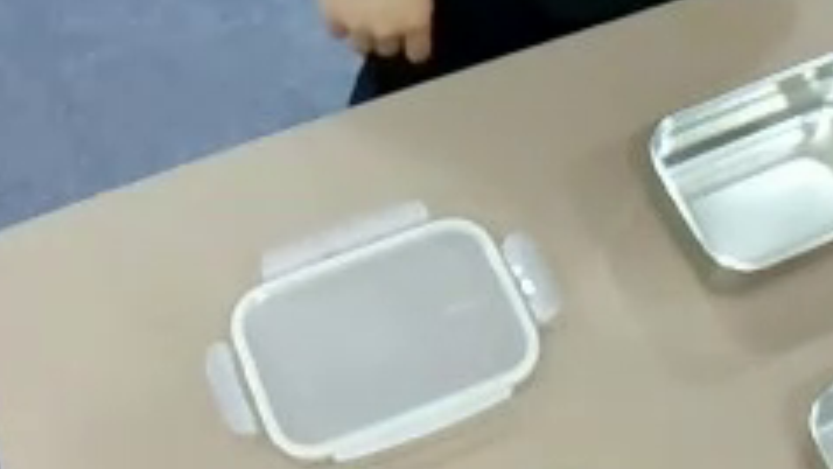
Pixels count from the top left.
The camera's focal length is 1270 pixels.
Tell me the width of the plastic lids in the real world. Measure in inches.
7.8 in
